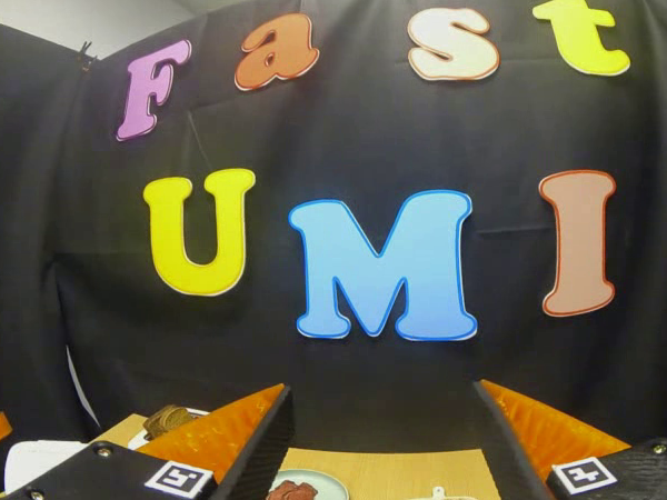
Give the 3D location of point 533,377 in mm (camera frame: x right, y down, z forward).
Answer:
(370, 283, 560)

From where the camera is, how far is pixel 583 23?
0.487 m

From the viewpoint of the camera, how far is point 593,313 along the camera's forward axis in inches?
20.39

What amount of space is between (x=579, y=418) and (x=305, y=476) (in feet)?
1.947

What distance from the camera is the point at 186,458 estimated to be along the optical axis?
3.30 inches

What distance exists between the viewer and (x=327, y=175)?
25.97 inches

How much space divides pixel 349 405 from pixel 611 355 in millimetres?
546

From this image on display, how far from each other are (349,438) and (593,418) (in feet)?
1.762

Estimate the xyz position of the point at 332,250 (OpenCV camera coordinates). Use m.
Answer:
(-0.001, 0.001, 0.652)

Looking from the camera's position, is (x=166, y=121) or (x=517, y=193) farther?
(x=166, y=121)

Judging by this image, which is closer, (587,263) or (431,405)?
(587,263)

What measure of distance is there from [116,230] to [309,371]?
24.45 inches

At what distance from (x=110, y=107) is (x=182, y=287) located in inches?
25.54

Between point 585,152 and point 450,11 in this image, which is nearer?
point 585,152

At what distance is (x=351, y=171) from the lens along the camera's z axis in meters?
0.645

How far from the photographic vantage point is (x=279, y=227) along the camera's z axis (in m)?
0.690

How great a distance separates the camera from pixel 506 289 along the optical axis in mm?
565

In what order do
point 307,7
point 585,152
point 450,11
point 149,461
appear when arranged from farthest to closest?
1. point 307,7
2. point 450,11
3. point 585,152
4. point 149,461

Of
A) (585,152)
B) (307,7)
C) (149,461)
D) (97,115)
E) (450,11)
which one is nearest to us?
(149,461)

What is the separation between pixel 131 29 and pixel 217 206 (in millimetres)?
1980

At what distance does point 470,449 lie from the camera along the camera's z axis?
605mm

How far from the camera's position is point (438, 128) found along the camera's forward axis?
597 millimetres

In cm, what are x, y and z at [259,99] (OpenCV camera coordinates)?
(-17.1, -36.8, 70.2)
